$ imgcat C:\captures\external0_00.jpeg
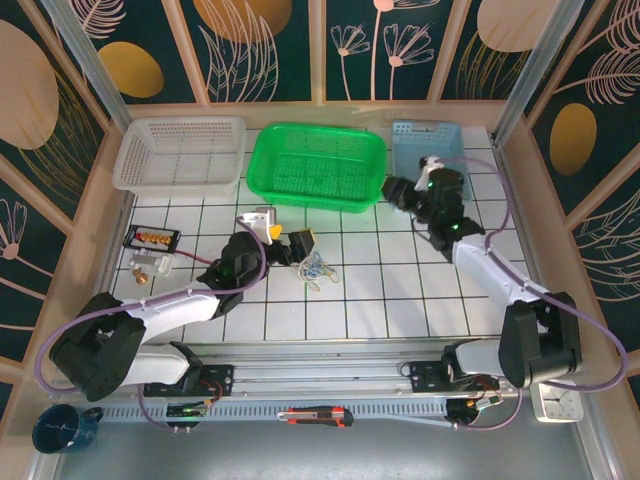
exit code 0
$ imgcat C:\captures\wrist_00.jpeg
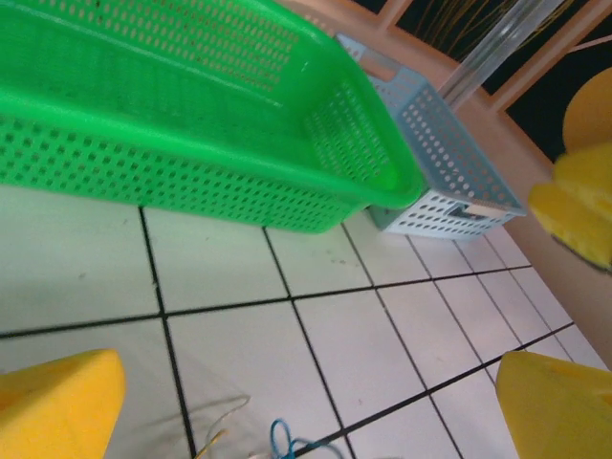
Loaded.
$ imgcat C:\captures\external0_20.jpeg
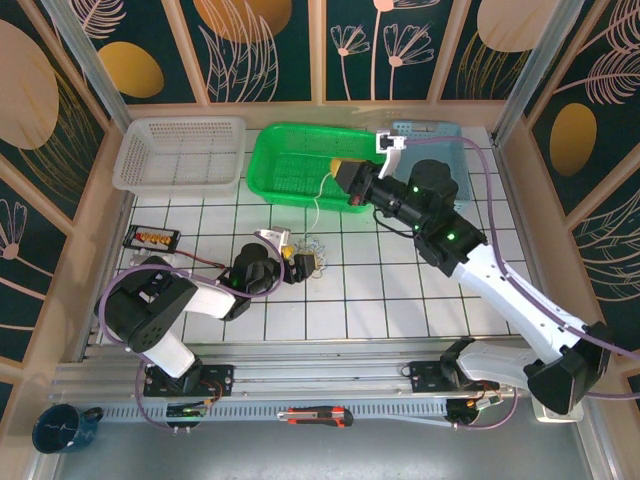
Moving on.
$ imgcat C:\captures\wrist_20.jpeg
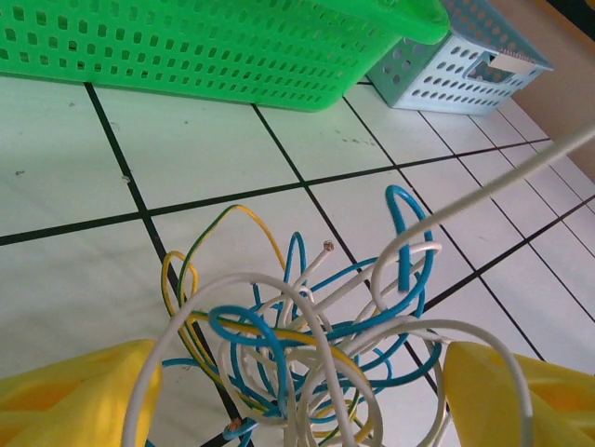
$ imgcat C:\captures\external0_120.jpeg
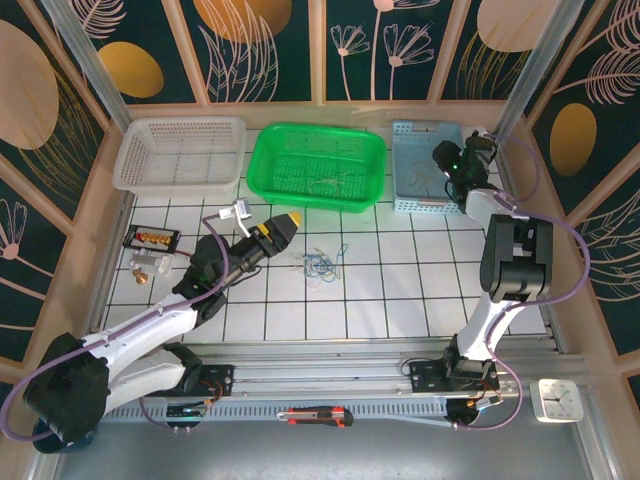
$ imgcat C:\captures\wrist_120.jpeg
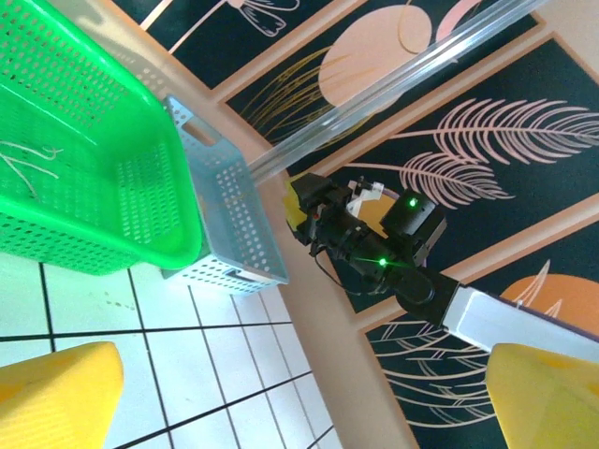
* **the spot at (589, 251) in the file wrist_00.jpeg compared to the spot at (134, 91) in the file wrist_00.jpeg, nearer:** spot at (589, 251) in the file wrist_00.jpeg
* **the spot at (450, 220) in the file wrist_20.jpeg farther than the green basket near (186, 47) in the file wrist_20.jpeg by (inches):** 4
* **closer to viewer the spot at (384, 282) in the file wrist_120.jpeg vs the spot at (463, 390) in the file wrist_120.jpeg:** spot at (384, 282) in the file wrist_120.jpeg
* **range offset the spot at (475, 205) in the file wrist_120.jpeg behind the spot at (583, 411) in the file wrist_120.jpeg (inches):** 26
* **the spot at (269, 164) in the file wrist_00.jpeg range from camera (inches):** 8
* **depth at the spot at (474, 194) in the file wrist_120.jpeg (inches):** 29
